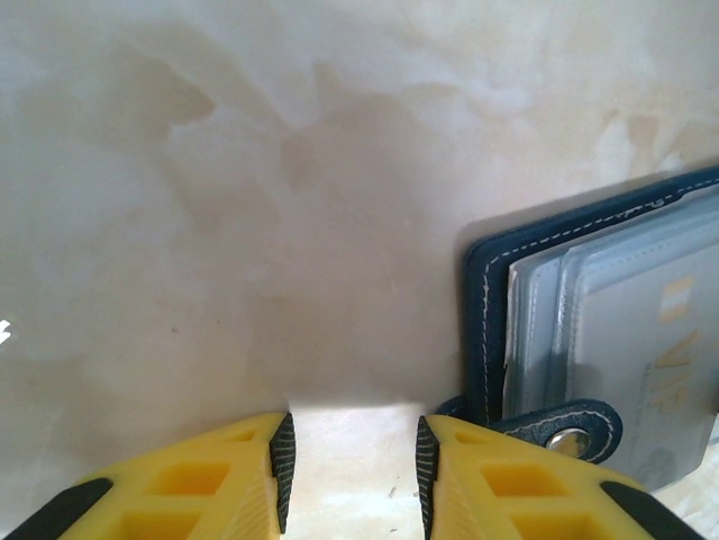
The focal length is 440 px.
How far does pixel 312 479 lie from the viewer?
102 mm

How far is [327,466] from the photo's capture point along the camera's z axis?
0.334ft

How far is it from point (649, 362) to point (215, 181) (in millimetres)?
108

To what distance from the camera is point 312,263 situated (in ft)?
0.265

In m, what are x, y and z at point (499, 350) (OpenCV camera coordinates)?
(0.032, 0.016, 0.095)

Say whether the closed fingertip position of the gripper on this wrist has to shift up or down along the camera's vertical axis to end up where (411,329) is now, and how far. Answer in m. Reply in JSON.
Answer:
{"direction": "up", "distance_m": 0.022}

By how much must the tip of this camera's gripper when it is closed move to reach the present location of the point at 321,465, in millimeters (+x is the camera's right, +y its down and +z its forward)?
(-8, 10, 7)

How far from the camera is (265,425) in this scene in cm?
8.3

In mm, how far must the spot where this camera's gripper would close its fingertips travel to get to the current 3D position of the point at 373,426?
9

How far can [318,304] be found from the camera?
0.276 feet

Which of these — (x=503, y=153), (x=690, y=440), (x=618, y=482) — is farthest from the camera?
(x=690, y=440)

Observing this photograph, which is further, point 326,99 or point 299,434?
point 299,434

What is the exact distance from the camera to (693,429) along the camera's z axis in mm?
127

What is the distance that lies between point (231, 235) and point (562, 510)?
0.205ft

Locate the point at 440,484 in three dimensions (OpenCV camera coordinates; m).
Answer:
(0.015, 0.036, 0.076)

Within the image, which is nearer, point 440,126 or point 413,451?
point 440,126

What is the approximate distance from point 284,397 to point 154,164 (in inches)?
1.99

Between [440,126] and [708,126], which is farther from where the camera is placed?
[708,126]

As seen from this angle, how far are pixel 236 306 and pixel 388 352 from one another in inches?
1.36

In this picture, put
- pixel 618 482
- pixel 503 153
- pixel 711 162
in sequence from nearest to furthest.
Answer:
pixel 618 482 < pixel 503 153 < pixel 711 162

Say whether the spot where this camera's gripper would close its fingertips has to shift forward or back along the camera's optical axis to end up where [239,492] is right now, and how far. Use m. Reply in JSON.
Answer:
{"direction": "back", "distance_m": 0.032}

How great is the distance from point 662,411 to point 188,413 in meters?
0.119

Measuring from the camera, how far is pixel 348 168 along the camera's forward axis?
2.99 inches

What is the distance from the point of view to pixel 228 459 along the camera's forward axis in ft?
0.231

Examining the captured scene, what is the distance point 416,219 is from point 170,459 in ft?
0.195

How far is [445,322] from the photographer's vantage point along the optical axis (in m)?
0.097

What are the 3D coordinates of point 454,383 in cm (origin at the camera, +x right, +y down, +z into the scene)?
(2.4, 2.6, 10.6)
